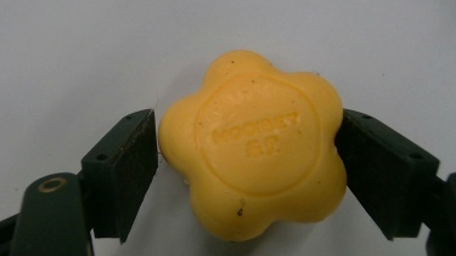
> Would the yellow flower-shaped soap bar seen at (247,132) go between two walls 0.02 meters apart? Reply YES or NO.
NO
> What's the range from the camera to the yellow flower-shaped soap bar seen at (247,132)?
0.080 meters
